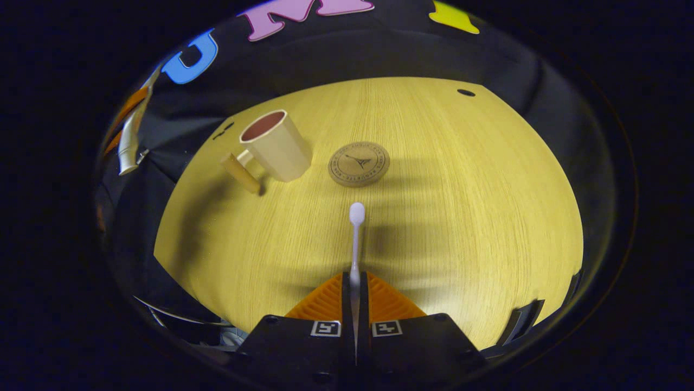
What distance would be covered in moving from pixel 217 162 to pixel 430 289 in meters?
0.590

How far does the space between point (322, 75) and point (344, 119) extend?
1.049ft

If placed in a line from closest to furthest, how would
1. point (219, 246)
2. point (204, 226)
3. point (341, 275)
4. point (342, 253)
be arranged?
point (341, 275), point (342, 253), point (219, 246), point (204, 226)

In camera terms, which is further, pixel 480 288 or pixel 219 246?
pixel 219 246

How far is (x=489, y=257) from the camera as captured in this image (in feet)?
0.432

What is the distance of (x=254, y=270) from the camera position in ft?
0.638

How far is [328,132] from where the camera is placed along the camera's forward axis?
30.9 centimetres

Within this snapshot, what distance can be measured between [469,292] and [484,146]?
242 mm

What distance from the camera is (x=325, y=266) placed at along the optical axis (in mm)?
179

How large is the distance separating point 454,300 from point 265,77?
78.9 centimetres

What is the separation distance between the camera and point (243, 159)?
19.6cm

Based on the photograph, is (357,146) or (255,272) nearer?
(255,272)

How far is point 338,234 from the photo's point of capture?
0.195m

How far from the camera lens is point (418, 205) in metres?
0.189

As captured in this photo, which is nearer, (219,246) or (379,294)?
(379,294)

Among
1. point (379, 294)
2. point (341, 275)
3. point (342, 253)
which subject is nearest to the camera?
point (379, 294)

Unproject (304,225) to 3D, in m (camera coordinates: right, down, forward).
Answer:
(-0.054, 0.036, 0.213)

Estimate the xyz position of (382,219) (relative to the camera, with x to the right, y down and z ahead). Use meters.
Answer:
(0.039, 0.024, 0.192)

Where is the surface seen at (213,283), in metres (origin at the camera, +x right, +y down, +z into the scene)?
(-0.228, 0.160, 0.196)

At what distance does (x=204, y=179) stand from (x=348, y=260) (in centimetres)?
48.6

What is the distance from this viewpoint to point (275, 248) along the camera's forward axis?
20.5cm

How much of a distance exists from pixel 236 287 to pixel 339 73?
2.220 feet

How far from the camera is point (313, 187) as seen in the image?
0.242 meters
